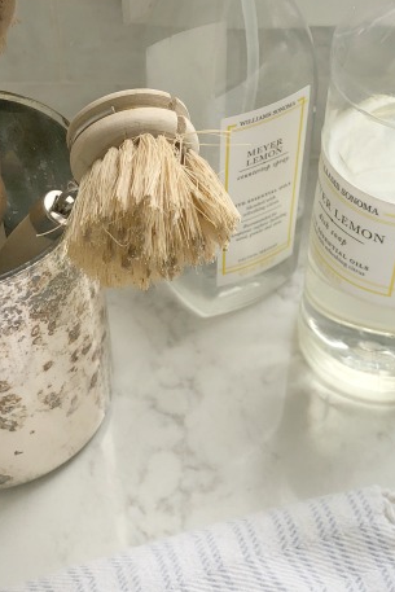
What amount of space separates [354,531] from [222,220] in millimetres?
171

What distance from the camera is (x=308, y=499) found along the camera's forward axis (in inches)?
17.4

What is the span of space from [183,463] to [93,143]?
0.20 m

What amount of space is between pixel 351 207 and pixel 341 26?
4.5 inches

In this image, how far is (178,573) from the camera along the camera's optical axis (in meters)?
0.40

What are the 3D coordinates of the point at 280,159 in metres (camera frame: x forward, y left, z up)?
(0.47, -0.04, 0.07)

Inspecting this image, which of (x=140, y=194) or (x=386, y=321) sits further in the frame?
(x=386, y=321)

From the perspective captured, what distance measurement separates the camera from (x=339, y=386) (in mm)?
504

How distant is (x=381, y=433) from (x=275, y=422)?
0.05 metres

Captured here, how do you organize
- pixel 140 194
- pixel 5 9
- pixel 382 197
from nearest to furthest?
pixel 140 194 → pixel 5 9 → pixel 382 197

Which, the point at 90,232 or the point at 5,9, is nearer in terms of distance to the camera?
the point at 90,232

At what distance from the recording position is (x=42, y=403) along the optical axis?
1.35 feet

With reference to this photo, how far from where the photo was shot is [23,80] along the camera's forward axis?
563mm

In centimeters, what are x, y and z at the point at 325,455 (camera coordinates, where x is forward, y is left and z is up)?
(47, -6, -8)

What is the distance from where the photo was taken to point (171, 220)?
0.31 meters

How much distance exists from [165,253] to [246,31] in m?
0.18

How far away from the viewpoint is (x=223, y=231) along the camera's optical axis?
1.06 feet

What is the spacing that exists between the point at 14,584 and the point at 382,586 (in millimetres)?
152

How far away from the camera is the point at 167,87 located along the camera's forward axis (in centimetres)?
47

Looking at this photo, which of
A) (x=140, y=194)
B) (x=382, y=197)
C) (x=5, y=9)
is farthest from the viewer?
(x=382, y=197)

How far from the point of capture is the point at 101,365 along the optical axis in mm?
449

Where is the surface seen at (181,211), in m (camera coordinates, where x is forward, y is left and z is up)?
(0.31, 0.00, 0.03)

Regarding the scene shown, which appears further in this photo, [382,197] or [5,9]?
[382,197]
